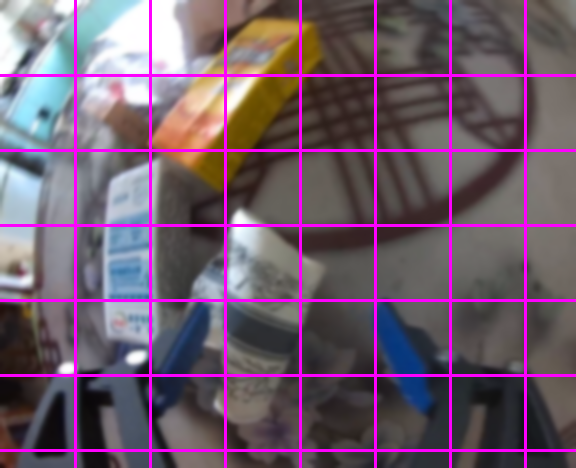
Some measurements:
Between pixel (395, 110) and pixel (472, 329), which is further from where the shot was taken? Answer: pixel (395, 110)
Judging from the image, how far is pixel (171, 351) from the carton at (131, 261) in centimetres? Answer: 8.4
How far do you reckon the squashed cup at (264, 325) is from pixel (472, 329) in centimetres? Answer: 11.5
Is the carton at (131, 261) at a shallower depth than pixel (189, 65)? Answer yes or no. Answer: yes
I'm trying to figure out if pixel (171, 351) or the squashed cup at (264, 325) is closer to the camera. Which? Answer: pixel (171, 351)
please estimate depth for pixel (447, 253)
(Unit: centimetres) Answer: 12.7
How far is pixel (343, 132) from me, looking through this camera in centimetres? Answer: 15.8
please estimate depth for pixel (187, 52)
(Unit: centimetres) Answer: 17.5
